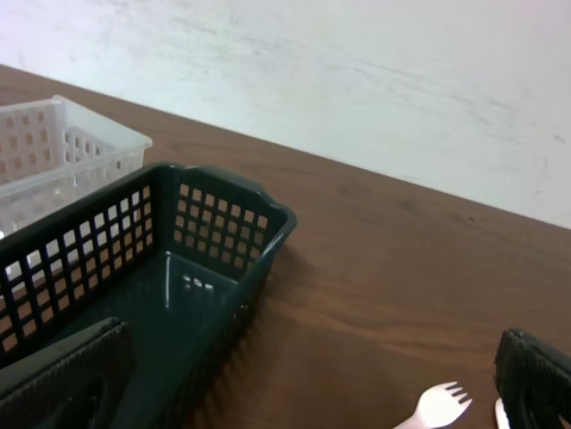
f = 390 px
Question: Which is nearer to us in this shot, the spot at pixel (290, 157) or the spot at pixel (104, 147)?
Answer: The nearer one is the spot at pixel (104, 147).

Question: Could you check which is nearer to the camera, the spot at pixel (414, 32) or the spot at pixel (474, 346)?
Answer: I'd say the spot at pixel (474, 346).

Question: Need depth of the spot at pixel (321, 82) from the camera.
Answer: Its depth is about 54.7 centimeters.

